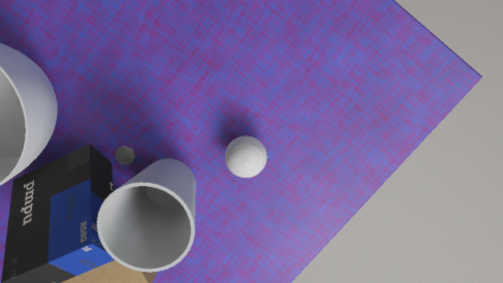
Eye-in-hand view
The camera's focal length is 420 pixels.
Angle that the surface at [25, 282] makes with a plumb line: 52°
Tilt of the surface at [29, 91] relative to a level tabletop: 89°
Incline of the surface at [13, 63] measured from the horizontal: 87°
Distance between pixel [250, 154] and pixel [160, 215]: 4.8 inches
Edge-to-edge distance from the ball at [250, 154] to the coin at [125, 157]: 4.0 inches
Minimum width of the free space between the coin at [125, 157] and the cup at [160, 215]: 0.7 inches
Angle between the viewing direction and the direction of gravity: 15°
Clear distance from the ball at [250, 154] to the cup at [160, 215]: 1.5 inches
